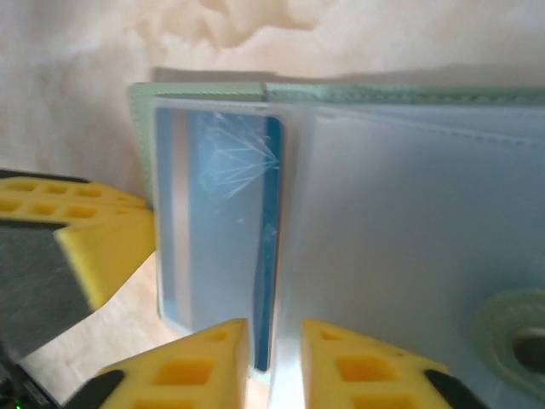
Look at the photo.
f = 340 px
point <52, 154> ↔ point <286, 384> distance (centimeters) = 18.4
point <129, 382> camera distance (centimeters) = 6.0
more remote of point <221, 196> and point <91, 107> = point <91, 107>
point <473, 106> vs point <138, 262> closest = point <473, 106>
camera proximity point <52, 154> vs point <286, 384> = point <286, 384>
